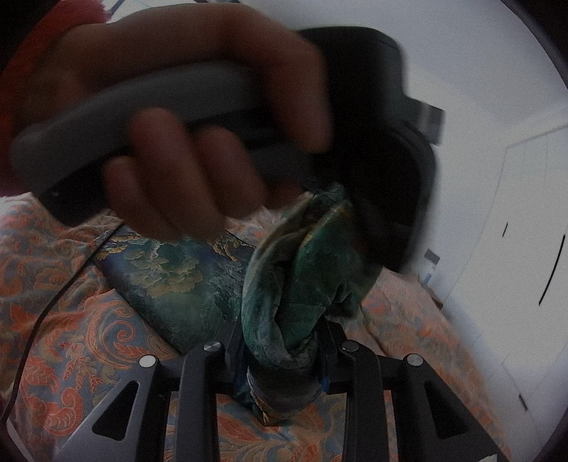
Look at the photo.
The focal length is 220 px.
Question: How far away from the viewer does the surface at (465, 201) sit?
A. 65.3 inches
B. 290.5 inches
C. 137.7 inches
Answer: A

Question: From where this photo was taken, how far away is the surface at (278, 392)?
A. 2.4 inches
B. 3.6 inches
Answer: B

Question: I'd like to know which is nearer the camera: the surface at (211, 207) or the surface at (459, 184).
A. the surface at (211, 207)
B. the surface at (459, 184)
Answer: A

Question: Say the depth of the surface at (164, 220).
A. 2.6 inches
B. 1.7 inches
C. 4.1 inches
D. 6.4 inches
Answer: A

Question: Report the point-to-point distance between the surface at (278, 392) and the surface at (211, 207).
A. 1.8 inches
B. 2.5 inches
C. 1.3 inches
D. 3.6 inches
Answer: D

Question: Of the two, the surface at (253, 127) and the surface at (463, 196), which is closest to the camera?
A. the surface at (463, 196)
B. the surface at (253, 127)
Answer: B

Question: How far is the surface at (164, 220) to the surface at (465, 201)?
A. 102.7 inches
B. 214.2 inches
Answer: A

